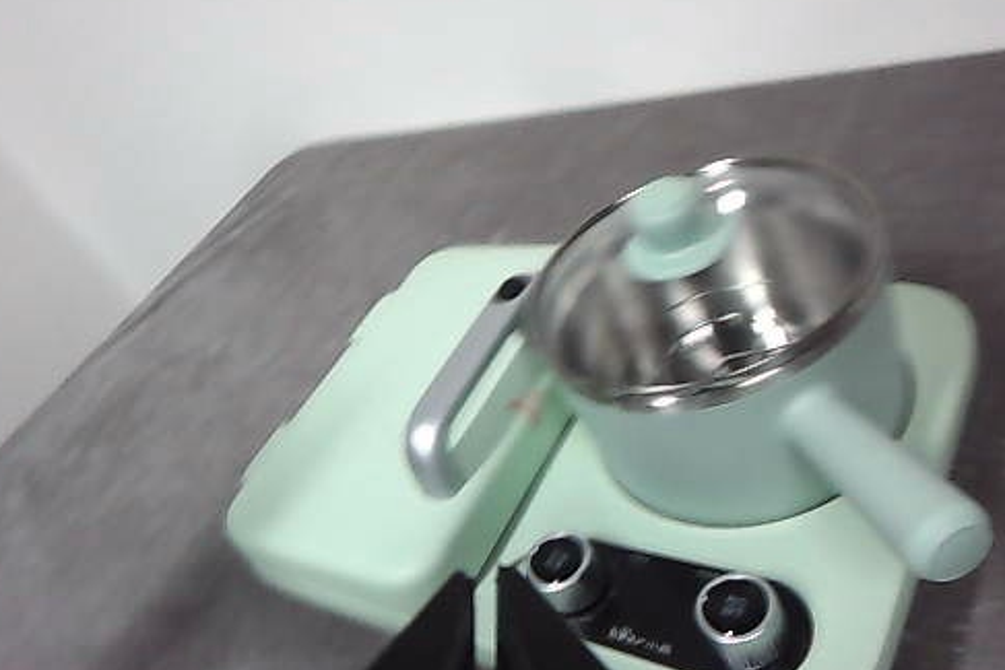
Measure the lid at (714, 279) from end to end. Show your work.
True span ≈ 15.1 cm
Endpoints: (549, 359), (871, 205)
Span in pixels = √((871 − 549)² + (359 − 205)²) = 357 px
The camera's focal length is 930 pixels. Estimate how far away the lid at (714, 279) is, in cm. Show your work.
Distance from the camera = focal length × true span / span in pixels = 930 × 15.1 / 357 = 39.3 cm
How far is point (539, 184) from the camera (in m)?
0.830
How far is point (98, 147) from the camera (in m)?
1.377
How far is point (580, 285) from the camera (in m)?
0.445
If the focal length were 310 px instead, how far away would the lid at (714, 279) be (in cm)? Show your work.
Distance from the camera = focal length × true span / span in pixels = 310 × 15.1 / 357 = 13.1 cm
